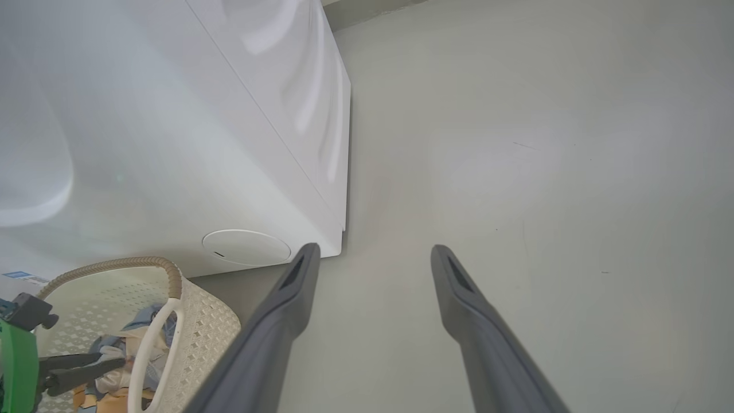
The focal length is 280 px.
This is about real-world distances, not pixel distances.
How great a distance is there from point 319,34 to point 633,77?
18.34 inches

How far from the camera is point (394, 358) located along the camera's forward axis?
1.000ft

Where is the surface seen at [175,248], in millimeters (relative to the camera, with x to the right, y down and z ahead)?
(-238, 53, 353)

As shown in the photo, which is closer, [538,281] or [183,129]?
[183,129]

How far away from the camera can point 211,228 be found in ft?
1.018

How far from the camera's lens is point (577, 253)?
299 millimetres

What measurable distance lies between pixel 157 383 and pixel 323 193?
30.8cm

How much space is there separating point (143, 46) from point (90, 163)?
0.445ft

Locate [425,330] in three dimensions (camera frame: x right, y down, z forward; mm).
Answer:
(67, 136, 309)

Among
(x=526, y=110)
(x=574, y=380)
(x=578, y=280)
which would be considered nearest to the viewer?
(x=574, y=380)

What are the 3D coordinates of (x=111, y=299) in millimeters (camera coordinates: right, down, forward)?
(-373, 137, 404)

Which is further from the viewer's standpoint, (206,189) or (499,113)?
(499,113)

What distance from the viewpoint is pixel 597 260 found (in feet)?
0.950

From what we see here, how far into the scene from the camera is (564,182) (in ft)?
1.129

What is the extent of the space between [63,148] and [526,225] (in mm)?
448

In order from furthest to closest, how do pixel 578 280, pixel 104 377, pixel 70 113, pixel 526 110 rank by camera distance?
1. pixel 526 110
2. pixel 104 377
3. pixel 578 280
4. pixel 70 113

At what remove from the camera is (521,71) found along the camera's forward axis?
1.514 ft

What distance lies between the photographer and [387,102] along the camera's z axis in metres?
0.530

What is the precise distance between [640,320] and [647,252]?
0.073 meters

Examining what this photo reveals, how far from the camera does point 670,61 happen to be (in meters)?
0.378

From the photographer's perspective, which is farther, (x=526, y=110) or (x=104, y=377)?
(x=526, y=110)

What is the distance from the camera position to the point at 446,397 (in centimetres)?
27.1

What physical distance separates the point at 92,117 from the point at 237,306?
295 mm
